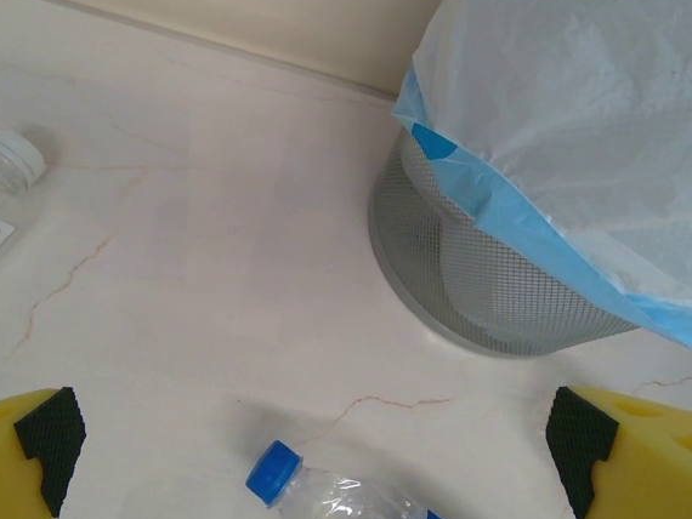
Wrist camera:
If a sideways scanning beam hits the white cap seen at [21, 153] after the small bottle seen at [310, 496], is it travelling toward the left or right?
Left

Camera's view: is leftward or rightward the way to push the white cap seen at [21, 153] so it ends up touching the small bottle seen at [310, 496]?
Rightward

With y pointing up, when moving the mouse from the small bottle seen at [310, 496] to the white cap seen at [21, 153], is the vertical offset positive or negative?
Positive

